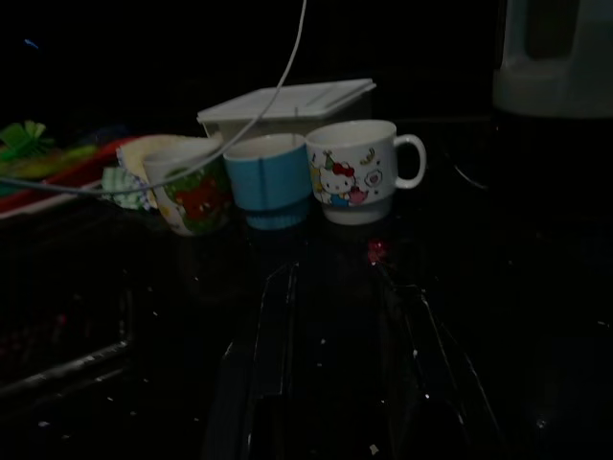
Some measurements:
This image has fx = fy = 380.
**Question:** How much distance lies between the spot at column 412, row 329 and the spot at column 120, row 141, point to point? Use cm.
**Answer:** The estimated distance from the spot at column 120, row 141 to the spot at column 412, row 329 is 72.2 cm.

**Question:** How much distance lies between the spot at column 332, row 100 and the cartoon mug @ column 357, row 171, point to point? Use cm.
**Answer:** The estimated distance from the cartoon mug @ column 357, row 171 to the spot at column 332, row 100 is 11.9 cm.

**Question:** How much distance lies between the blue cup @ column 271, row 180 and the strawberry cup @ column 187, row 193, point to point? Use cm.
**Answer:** The estimated distance from the strawberry cup @ column 187, row 193 to the blue cup @ column 271, row 180 is 8.9 cm.

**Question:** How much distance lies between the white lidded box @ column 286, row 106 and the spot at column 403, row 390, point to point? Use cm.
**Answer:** The estimated distance from the spot at column 403, row 390 to the white lidded box @ column 286, row 106 is 38.9 cm.

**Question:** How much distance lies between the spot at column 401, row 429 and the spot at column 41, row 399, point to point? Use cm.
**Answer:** The estimated distance from the spot at column 41, row 399 to the spot at column 401, row 429 is 26.8 cm.

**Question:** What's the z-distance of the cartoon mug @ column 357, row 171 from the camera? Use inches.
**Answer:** The camera sees the cartoon mug @ column 357, row 171 at a depth of 13.2 in.

